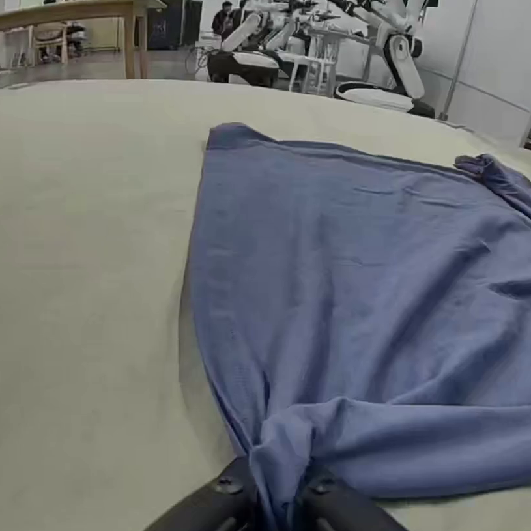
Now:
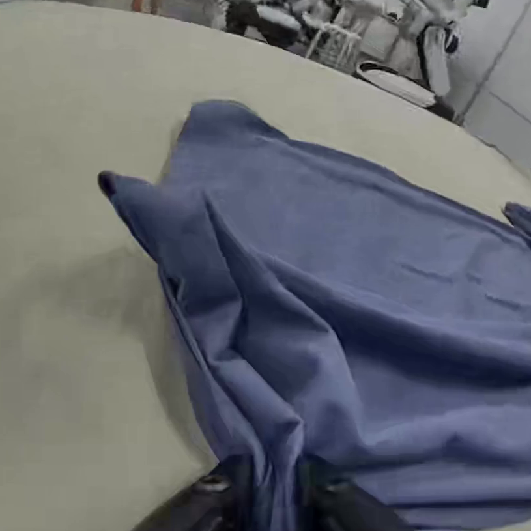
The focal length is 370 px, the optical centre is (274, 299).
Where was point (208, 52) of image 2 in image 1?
[205, 95]
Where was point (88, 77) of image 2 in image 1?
[134, 123]
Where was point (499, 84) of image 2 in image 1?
[471, 74]
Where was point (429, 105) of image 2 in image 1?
[408, 109]
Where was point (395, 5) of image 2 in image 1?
[358, 24]
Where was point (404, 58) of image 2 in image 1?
[380, 72]
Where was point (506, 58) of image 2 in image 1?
[471, 48]
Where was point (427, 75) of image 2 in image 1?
[401, 82]
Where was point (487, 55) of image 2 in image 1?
[453, 50]
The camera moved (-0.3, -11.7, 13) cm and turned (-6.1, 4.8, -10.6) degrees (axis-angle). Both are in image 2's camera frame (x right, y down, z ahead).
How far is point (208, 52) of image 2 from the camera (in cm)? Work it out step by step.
Match in image 1: (205, 95)
Lens distortion: too large to triangulate
Estimated depth ≈ 47.0 cm
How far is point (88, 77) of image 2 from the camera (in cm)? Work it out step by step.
Match in image 1: (134, 123)
Lens distortion: too large to triangulate
Estimated depth ≈ 28.0 cm
